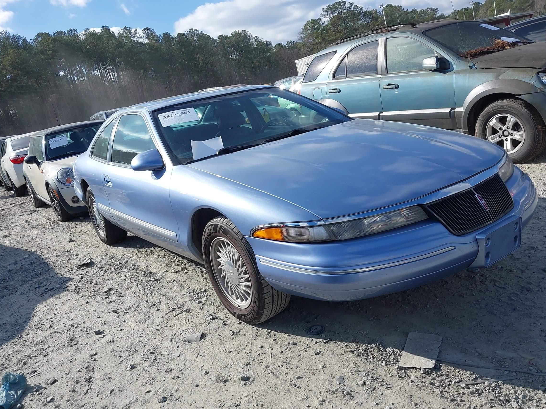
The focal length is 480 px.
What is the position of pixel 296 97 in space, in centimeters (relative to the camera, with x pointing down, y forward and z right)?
(-102, 456, 23)

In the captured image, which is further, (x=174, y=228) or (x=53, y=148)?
(x=53, y=148)

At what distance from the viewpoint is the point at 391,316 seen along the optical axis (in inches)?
123

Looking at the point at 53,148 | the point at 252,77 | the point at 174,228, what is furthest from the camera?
the point at 252,77

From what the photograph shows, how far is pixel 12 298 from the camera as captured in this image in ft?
15.1

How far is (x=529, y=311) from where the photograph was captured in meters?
2.91

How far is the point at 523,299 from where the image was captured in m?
3.05

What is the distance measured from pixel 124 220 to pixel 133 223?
0.90 feet

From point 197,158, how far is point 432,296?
6.35ft

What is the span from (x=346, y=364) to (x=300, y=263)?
660mm

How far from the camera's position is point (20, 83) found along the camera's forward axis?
53.6 meters

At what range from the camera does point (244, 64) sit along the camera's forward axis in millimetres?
76052

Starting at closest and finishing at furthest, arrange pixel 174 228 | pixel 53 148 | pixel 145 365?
1. pixel 145 365
2. pixel 174 228
3. pixel 53 148

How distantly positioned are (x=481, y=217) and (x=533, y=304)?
2.42ft

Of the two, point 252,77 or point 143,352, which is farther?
point 252,77

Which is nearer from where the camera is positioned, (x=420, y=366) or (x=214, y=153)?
(x=420, y=366)

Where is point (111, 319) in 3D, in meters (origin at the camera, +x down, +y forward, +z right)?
(0.91, 3.77, -1.28)

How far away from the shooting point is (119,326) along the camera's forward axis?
11.9ft

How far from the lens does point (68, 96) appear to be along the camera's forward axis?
2359 inches

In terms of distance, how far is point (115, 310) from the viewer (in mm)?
3916

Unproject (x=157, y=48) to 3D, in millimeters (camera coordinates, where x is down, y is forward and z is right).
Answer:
(-22281, 67552, -16473)

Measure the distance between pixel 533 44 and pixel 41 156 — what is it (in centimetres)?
779

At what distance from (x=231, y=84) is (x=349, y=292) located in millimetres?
75547
